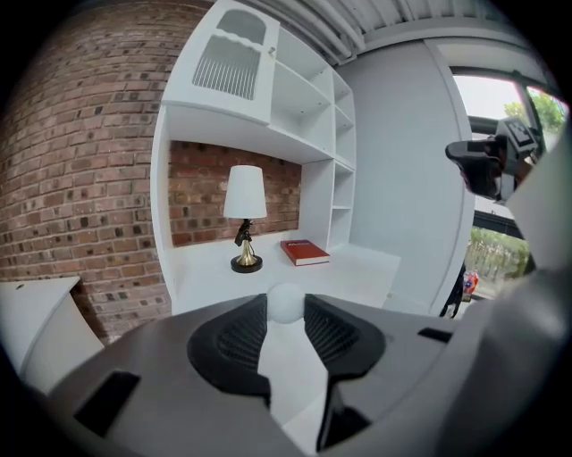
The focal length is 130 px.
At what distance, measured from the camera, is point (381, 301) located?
13.50 inches

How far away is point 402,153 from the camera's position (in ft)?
2.591

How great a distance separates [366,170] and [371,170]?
1.60 inches

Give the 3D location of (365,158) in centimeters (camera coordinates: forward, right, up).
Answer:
(103.1, 70.9, 62.5)

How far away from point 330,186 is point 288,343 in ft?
2.227

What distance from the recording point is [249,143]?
50.0 cm

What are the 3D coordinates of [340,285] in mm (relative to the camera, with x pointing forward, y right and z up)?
(436, 191, -203)

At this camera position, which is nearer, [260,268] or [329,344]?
[329,344]

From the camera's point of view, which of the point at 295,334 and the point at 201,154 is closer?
the point at 295,334

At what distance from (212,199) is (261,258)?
36.3 cm

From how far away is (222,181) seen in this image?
0.599m

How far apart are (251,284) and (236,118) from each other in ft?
1.692

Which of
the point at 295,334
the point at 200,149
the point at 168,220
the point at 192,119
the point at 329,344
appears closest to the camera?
the point at 329,344

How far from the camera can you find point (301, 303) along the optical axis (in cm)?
10.1

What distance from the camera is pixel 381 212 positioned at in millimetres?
983

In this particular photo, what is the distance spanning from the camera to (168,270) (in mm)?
278

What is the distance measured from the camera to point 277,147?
0.550 m

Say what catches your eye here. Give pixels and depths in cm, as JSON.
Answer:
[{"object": "small white ball", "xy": [286, 303], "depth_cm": 10.1}]
